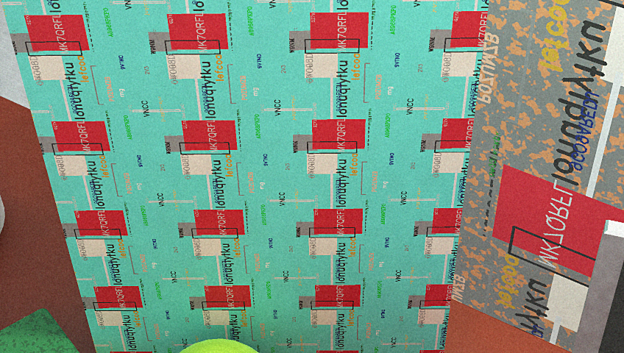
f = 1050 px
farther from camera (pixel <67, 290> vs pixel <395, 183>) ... Pixel <67, 290>.
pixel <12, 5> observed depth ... 40 cm.
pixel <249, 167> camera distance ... 46 cm.
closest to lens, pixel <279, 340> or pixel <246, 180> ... Pixel <246, 180>.
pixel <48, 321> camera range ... 56 cm.
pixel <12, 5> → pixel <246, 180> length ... 13 cm.
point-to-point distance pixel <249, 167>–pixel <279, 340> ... 13 cm.
